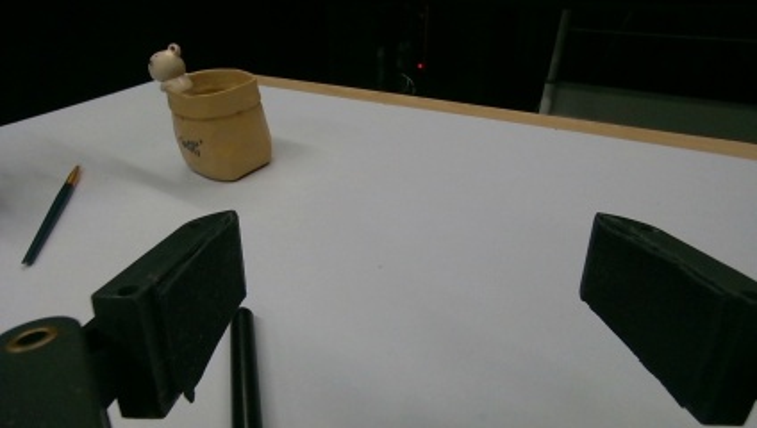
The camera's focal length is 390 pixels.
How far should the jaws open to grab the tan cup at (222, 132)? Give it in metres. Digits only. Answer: 0.076
